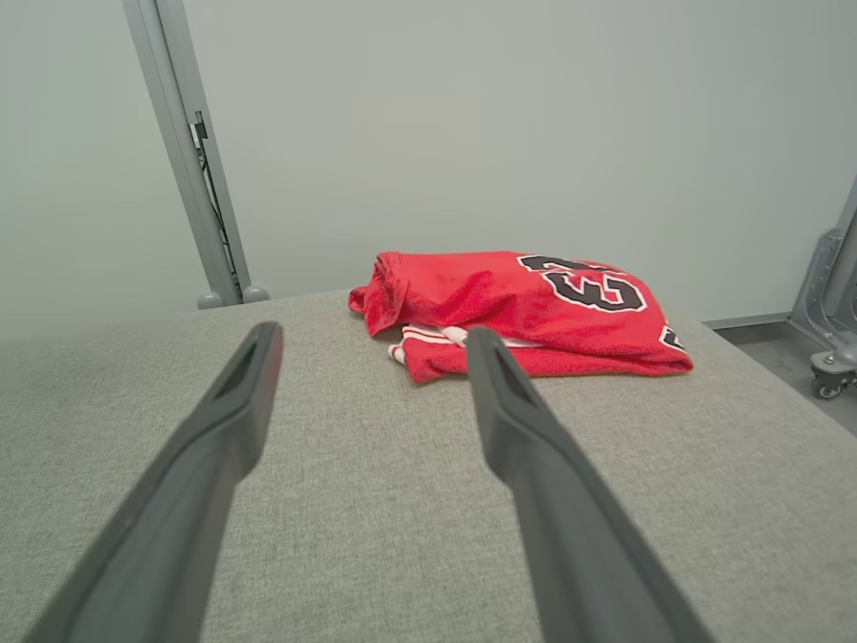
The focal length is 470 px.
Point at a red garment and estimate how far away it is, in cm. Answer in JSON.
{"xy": [570, 309], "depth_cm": 32.1}
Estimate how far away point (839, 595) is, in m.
0.177
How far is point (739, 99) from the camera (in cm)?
64.4
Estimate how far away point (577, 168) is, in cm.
67.8
